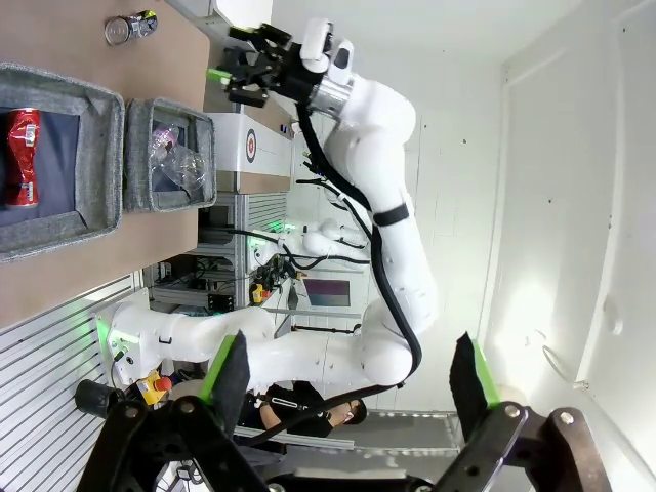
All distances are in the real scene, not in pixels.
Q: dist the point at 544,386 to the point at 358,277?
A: ~187 cm.
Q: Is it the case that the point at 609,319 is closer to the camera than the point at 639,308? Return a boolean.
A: False
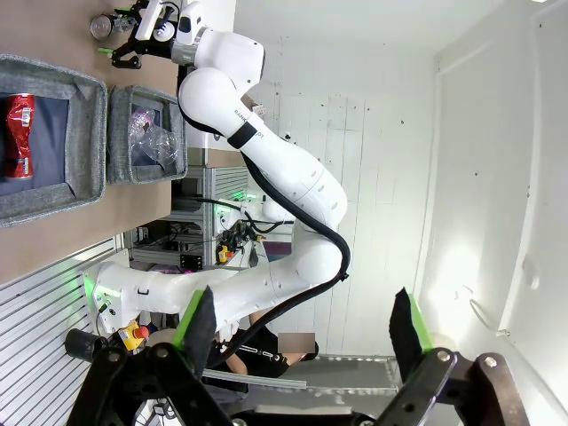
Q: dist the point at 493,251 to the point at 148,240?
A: ~245 cm.
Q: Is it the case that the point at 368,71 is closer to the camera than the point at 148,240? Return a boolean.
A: False
